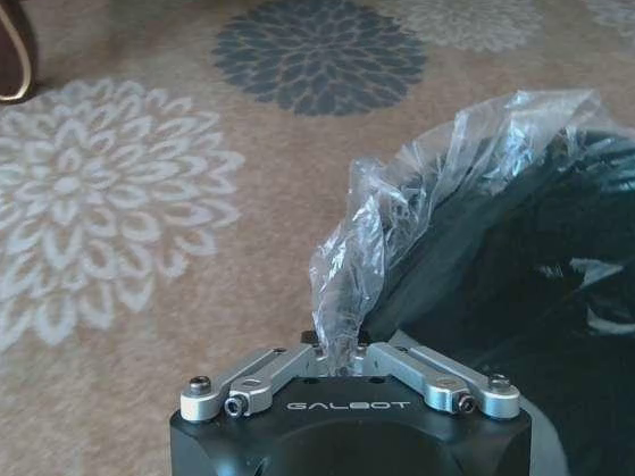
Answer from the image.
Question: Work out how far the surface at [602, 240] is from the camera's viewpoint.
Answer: 21.7 cm.

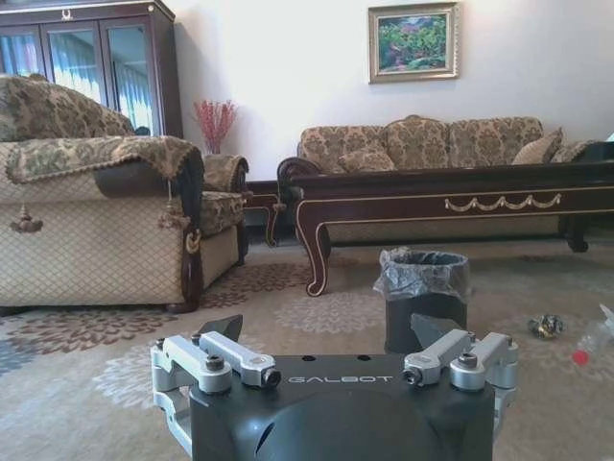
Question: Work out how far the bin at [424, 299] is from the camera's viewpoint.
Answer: 89.4 cm.

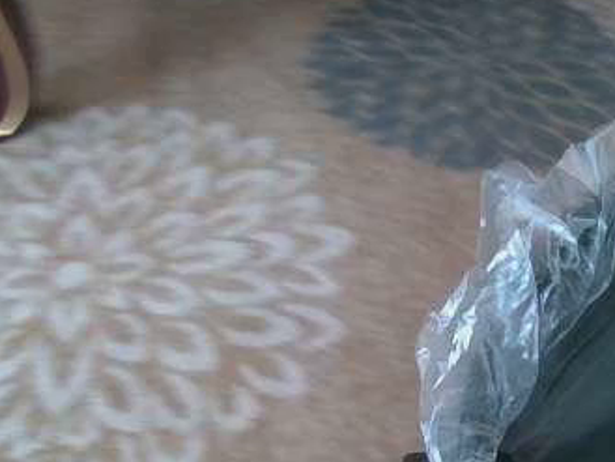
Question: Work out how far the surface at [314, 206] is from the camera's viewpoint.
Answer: 66.8 cm.

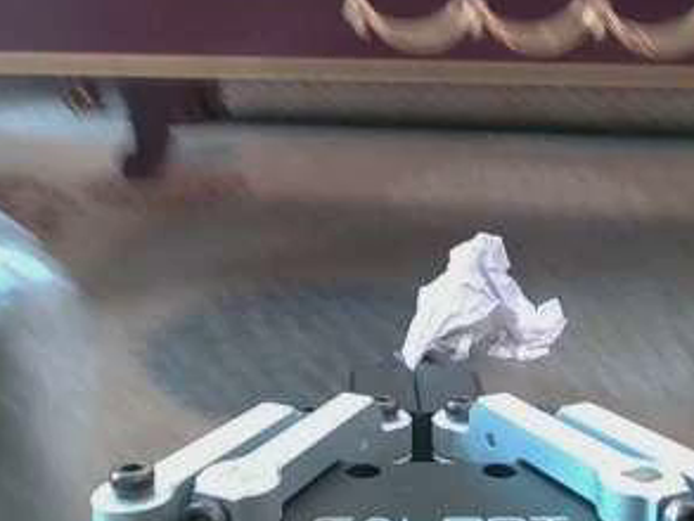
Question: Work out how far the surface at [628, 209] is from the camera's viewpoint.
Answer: 148.0 cm.

